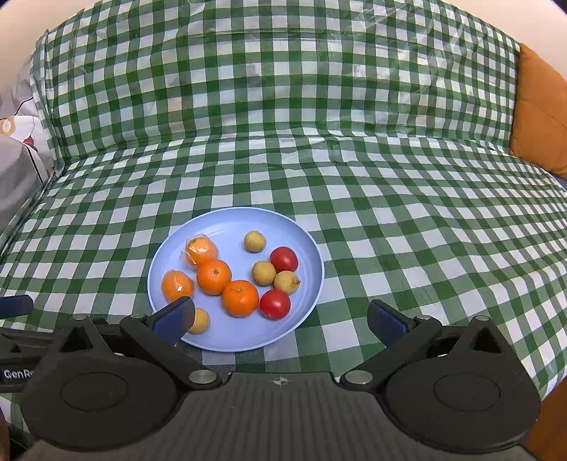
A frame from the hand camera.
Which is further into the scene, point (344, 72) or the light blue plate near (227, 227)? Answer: Point (344, 72).
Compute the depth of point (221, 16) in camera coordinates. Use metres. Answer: 0.41 metres.
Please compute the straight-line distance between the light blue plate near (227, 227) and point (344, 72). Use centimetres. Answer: 45 centimetres.
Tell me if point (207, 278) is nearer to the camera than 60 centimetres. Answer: Yes.
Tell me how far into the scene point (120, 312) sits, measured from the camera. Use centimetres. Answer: 26 centimetres.
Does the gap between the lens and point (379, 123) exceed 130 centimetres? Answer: No.
